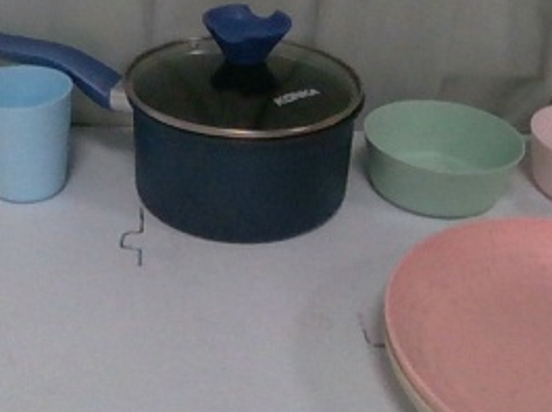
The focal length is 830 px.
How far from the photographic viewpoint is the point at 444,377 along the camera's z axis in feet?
1.54

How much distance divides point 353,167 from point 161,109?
197 millimetres

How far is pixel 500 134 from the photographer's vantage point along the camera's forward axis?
669 millimetres

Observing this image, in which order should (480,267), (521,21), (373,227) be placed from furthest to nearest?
(521,21) → (373,227) → (480,267)

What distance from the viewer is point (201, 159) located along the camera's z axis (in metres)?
0.54

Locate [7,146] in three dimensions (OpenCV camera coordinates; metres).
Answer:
(-0.189, -0.042, 0.569)

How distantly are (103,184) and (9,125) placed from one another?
9.9 centimetres

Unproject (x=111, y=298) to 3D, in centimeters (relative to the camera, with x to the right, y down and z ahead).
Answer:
(-10.4, 5.8, 51.6)

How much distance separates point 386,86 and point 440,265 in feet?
0.70

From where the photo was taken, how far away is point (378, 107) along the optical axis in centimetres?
71.0

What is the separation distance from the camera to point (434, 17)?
66.1 centimetres

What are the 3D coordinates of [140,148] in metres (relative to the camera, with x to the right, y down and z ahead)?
(-0.096, -0.041, 0.582)

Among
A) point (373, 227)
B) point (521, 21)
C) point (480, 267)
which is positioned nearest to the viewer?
point (480, 267)

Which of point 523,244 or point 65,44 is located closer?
point 523,244

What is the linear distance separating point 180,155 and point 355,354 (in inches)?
6.70

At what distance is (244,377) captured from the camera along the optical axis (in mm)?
465

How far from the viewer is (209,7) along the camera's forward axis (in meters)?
0.63

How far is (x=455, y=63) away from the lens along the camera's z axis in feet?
2.30

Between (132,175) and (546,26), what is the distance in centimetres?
35.1

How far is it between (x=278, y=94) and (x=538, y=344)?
224mm

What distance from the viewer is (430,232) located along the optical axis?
2.004 ft

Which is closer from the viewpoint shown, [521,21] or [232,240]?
[232,240]

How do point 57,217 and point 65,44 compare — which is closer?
point 57,217
